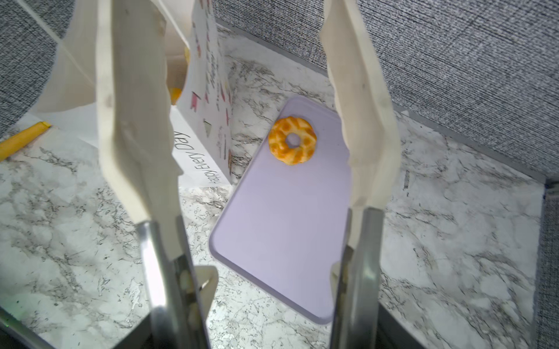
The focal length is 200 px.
[request] Which is closer to the camera if you compare the spot at pixel <426, 80> and the spot at pixel <387, 129>?
[reply] The spot at pixel <387, 129>.
[request] How much extra distance from the camera does the lilac tray @ <272, 226> have compared with the spot at pixel <56, 97>? In cm, please. A rough figure will do.
[reply] 22 cm.
[request] distance camera the spot at pixel <79, 327>
In cm, please. A rough figure will do.
[reply] 33 cm.
[request] Could you estimate how far the spot at pixel <461, 271> is from the camera? In cm, please. A rough figure will do.
[reply] 39 cm.
